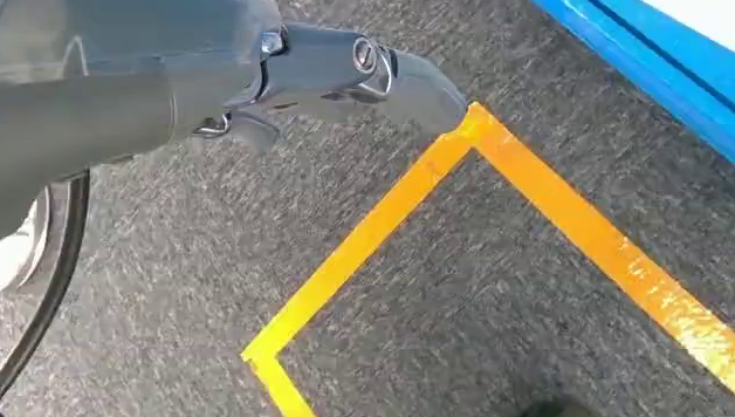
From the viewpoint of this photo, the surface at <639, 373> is 54.0 cm away.
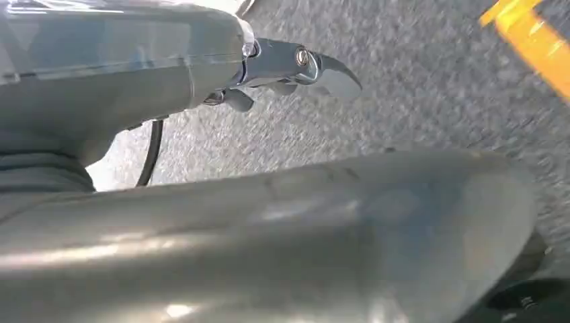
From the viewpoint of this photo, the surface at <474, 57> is 48.0 cm away.
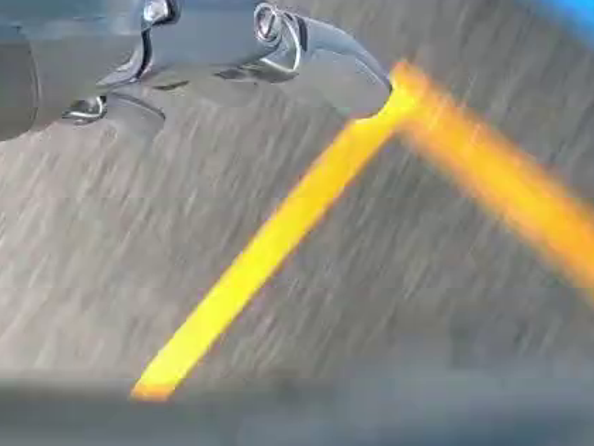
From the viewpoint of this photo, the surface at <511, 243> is 59.3 cm away.
